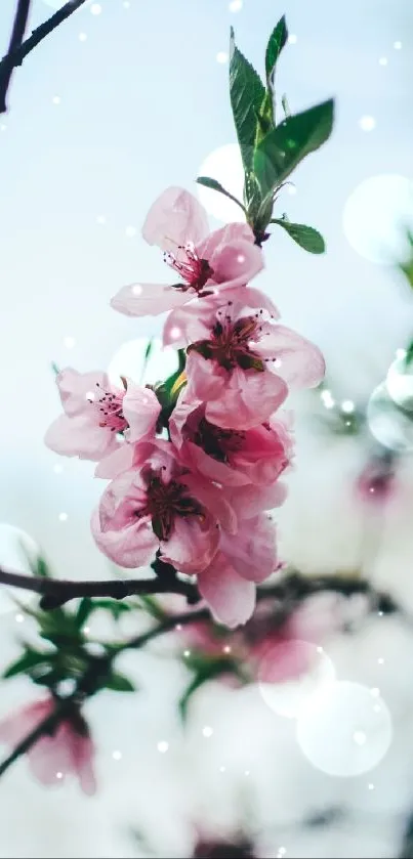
Q1. Give the depth of the green leaf at (x=245, y=100) relative to the camera. (Unit: meters) Reply in plain English.
A1. From the viewpoint of this photo, the green leaf at (x=245, y=100) is 0.266m away.

Q2. How wide should I open the fingers to get around the cherry blossom cluster? (Unit: meters) Reply in plain English.
A2. To fit around the cherry blossom cluster, the fingers should spread 0.055m.

Q3. Can I get the width of the blossom center at (x=232, y=344)? (Unit: meters) Reply in plain English.
A3. The width of the blossom center at (x=232, y=344) is 0.017m.

Q4. What depth does the camera see the pink cherry blossom at (x=191, y=256) at? (Unit: meters) Reply in plain English.
A4. The distance from the camera to the pink cherry blossom at (x=191, y=256) is 0.276m.

Q5. Could you work out the distance between the pink petal at (x=244, y=399) and the green leaf at (x=245, y=100)? (Unit: meters) Reply in plain English.
A5. The actual distance between the pink petal at (x=244, y=399) and the green leaf at (x=245, y=100) is close to 0.073m.

Q6. I'm curious how long the pink petal at (x=244, y=399) is. (Unit: meters) Reply in plain English.
A6. The estimated length of the pink petal at (x=244, y=399) is 0.020m.

